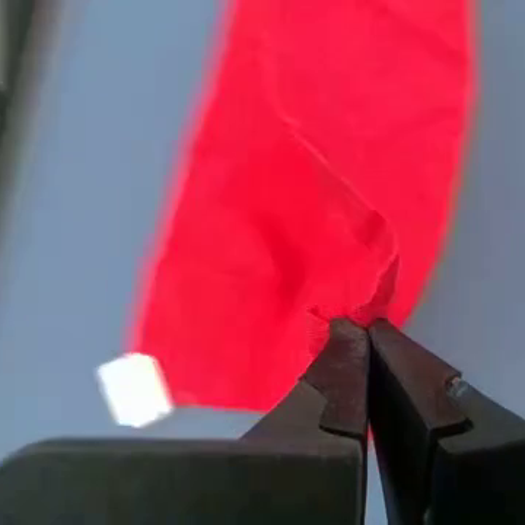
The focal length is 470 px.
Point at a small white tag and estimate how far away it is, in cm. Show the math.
Position in the image: (133, 388)
Endpoints: (121, 357), (148, 424)
Size in pixels = sqrt((148 - 121)**2 + (424 - 357)**2) = 72 px
Actual size ~ 5.9 cm
Distance = focal length * actual size / size in pixels = 470 * 5.9 / 72 = 38.5 cm
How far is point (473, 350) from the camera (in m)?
0.39
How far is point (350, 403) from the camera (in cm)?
6.8
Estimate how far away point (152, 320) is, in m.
0.38
